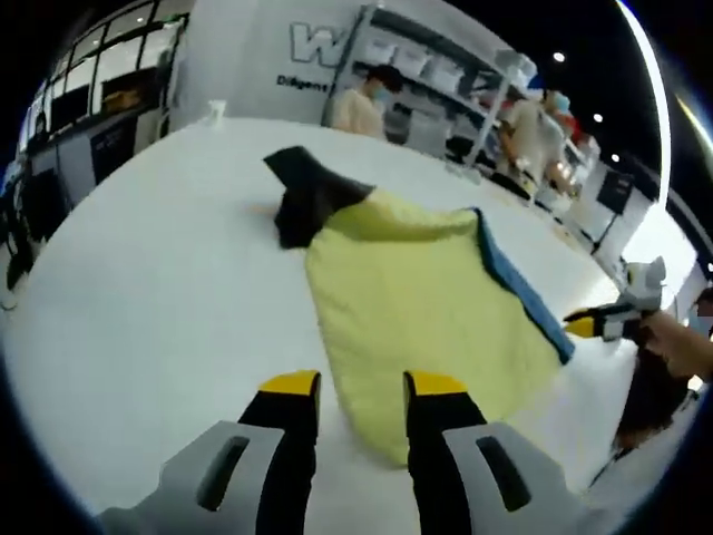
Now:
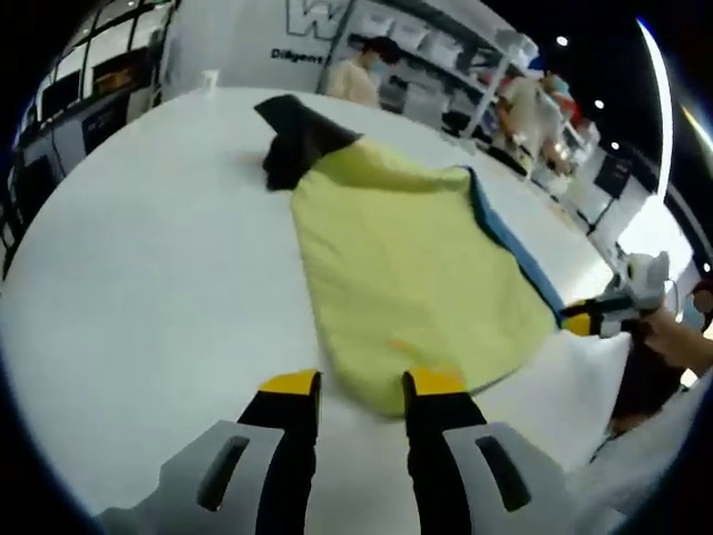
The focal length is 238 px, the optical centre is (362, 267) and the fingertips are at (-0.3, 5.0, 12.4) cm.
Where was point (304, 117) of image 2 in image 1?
[315, 173]
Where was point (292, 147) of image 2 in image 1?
[303, 203]
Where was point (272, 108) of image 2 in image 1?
[282, 161]
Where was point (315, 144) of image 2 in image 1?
[327, 201]
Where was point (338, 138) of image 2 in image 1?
[349, 194]
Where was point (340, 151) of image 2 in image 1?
[352, 207]
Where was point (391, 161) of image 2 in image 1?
[402, 212]
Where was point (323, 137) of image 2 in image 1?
[335, 193]
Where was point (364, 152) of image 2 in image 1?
[376, 207]
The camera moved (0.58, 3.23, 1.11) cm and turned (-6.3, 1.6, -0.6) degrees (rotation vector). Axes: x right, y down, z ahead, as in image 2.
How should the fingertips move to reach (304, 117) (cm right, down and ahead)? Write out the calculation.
In image 1: (315, 173)
Lens distortion: too large to triangulate
Depth by eye ≈ 21.0 cm
Right of the camera ≈ -6.1 cm
Down from the camera ≈ -15.9 cm
From the fingertips = (right, down, depth) - fingertips = (-6.1, -15.9, 21.0) - (-0.3, 5.0, 12.4) = (-5.8, -20.9, 8.6) cm
Between the fingers? no
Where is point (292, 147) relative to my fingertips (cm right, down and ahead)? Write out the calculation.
In image 1: (303, 203)
Lens distortion: too large to triangulate
Depth by eye ≈ 22.2 cm
Right of the camera ≈ -7.4 cm
Down from the camera ≈ -12.7 cm
From the fingertips = (right, down, depth) - fingertips = (-7.4, -12.7, 22.2) - (-0.3, 5.0, 12.4) = (-7.1, -17.7, 9.8) cm
Between the fingers? no
